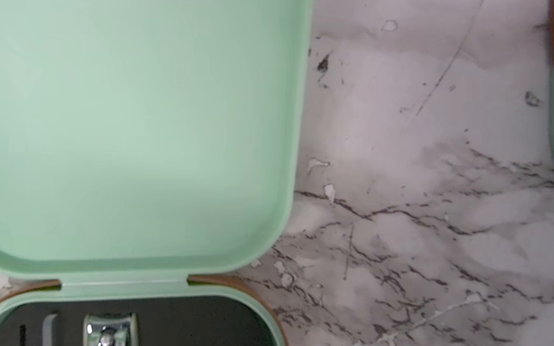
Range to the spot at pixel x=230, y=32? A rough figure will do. 8 centimeters
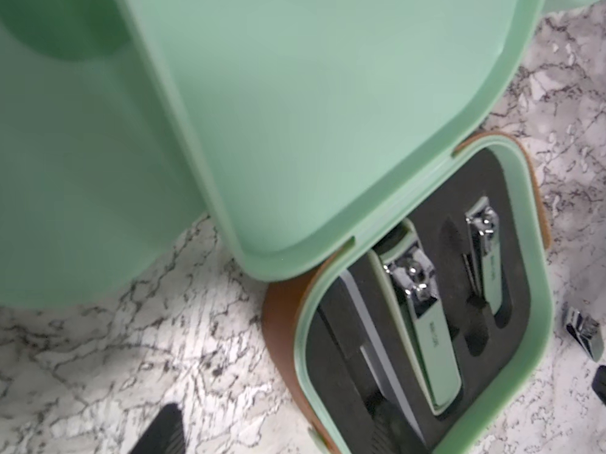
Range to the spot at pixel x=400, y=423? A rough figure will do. 9 centimeters
